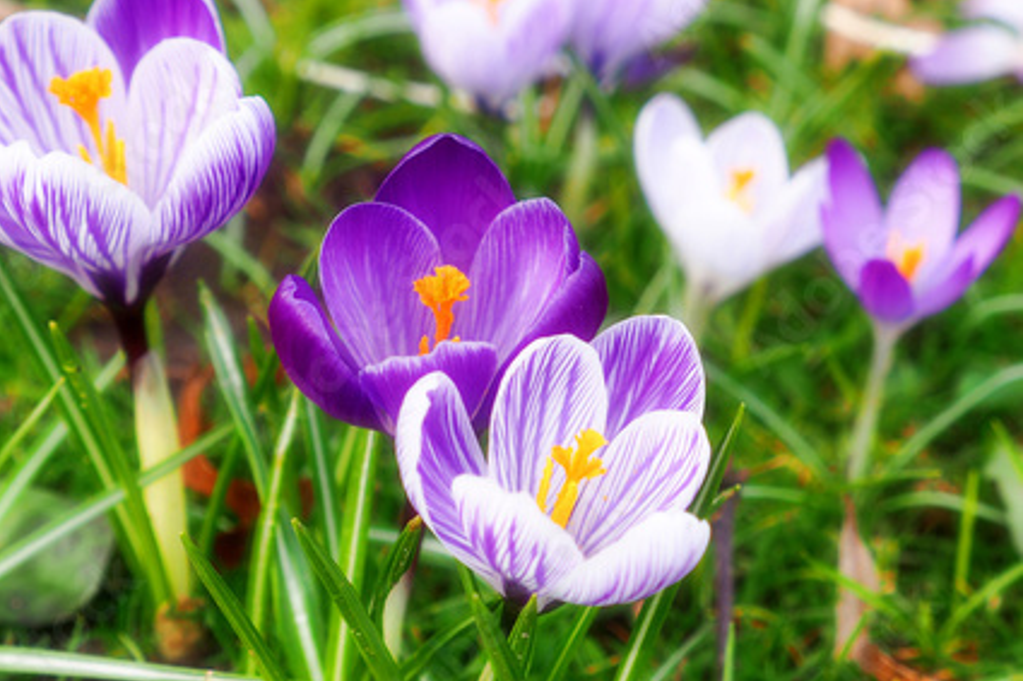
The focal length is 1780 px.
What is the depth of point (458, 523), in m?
0.261
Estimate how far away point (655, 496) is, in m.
0.268
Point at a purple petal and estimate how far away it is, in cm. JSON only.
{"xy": [439, 460], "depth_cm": 26.0}
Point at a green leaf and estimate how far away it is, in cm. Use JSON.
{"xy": [249, 638], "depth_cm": 26.8}
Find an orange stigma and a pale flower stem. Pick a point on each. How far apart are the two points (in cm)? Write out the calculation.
Orange stigma: at (87, 109), depth ~ 29.7 cm
Pale flower stem: at (872, 403), depth ~ 37.4 cm
Gap across the image ~ 16.0 cm
Depth gap = 37.4 - 29.7 = 7.7 cm
Straight-line distance = sqrt(gap across the image**2 + depth gap**2) = sqrt(16.0**2 + 7.7**2) = 17.8 cm
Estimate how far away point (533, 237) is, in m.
0.278
